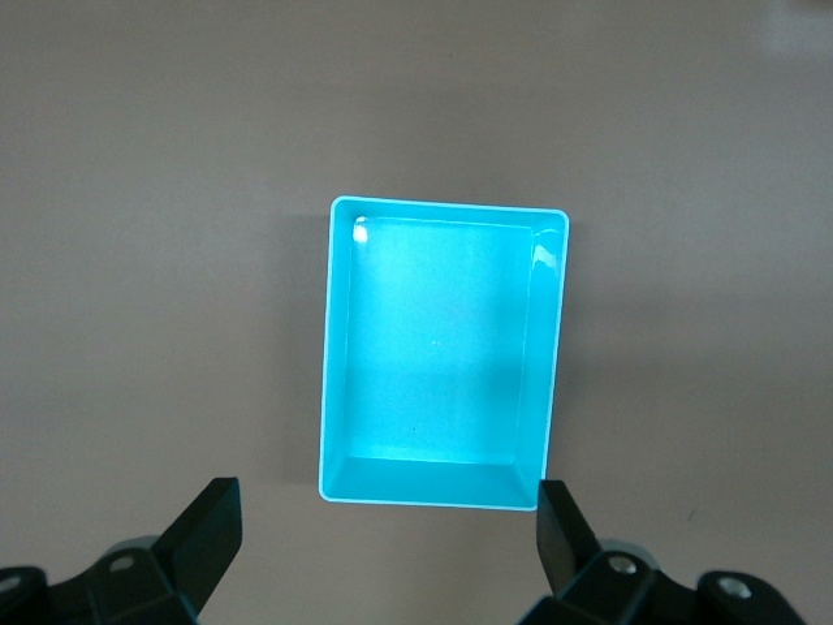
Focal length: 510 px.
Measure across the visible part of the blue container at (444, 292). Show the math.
Real size ≈ 24.7 cm
Opposite edges: (325, 347), (554, 362)
Size in pixels = √((554 − 325)² + (362 − 347)²) = 229 px
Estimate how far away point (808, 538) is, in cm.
66.6
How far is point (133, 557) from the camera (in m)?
0.110
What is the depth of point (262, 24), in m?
0.581
